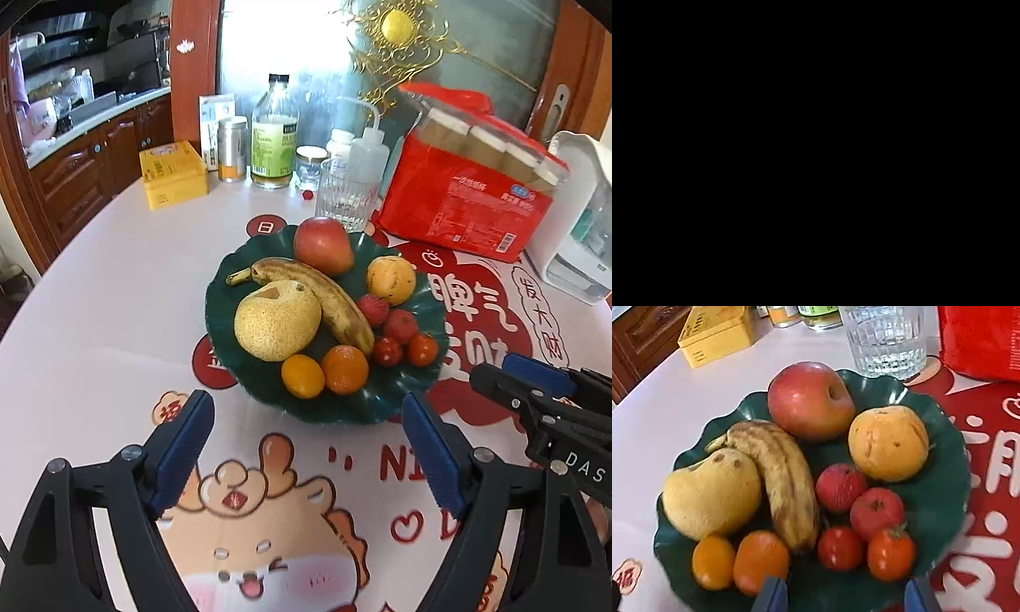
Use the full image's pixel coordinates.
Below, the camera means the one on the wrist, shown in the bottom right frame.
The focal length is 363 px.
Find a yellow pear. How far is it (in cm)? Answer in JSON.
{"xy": [711, 496], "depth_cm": 22.5}
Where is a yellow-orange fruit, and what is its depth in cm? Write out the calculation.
Position in the image: (889, 443)
Edge pixels: (849, 451), (928, 439)
Size in the image = sqrt((928 - 849)^2 + (451 - 439)^2) = 80 px
True size ≈ 5.3 cm
Depth = focal length * true size / size in the image = 363 * 5.3 / 80 = 24.0 cm
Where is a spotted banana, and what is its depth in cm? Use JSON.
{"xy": [785, 482], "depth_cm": 23.8}
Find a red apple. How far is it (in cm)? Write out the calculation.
Position in the image: (809, 401)
Edge pixels: (772, 419), (846, 387)
Size in the image = sqrt((846 - 772)^2 + (419 - 387)^2) = 81 px
True size ≈ 6.3 cm
Depth = focal length * true size / size in the image = 363 * 6.3 / 81 = 28.2 cm
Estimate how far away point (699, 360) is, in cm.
46.6
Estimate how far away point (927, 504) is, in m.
0.234
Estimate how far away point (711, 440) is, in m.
0.318
